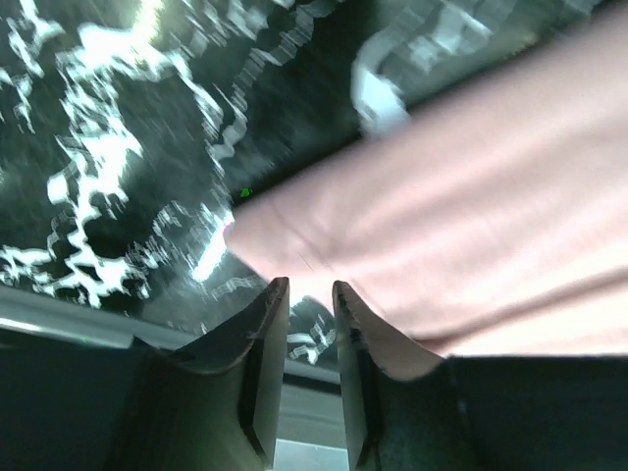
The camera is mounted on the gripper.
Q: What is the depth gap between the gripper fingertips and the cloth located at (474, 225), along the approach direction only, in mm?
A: 30 mm
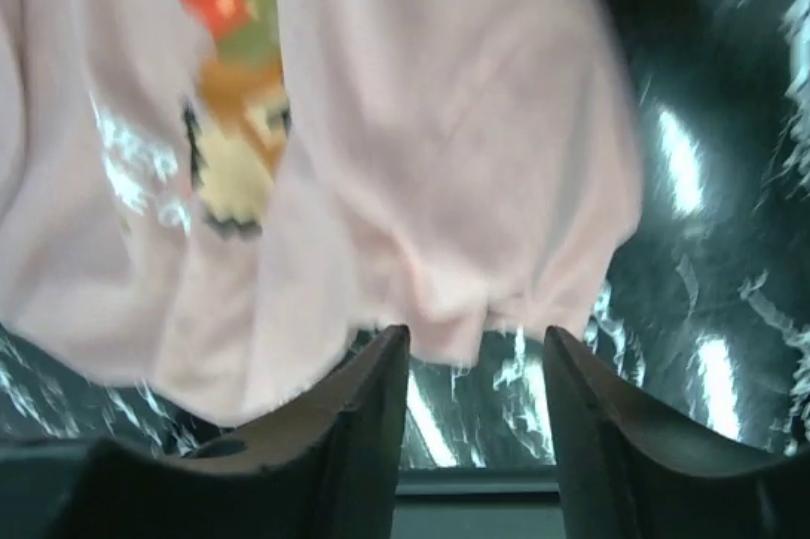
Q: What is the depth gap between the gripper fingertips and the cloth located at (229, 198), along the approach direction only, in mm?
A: 134 mm
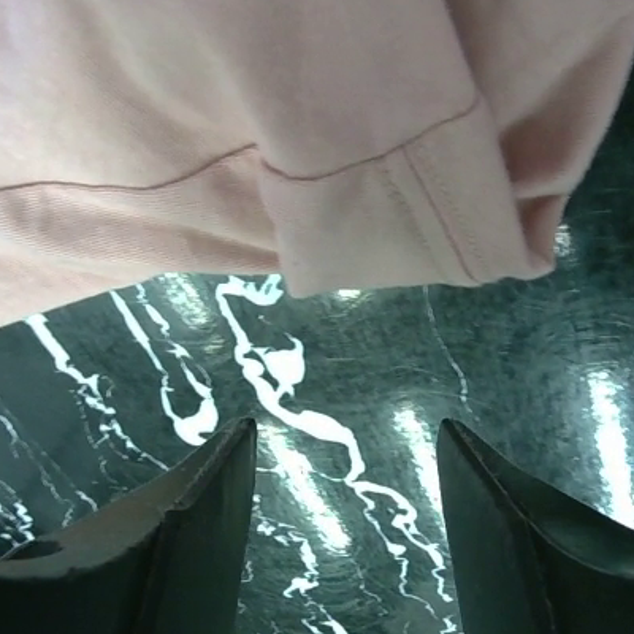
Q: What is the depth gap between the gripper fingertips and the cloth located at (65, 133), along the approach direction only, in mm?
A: 32 mm
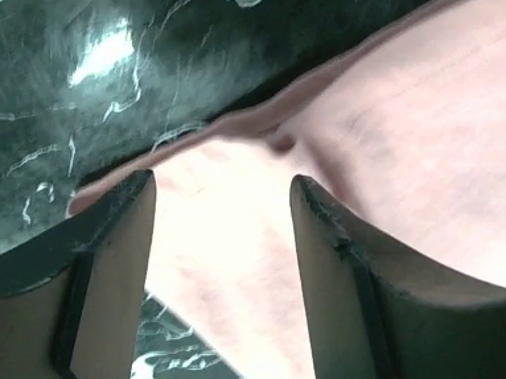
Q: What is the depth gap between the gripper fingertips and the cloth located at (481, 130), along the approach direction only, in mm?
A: 39 mm
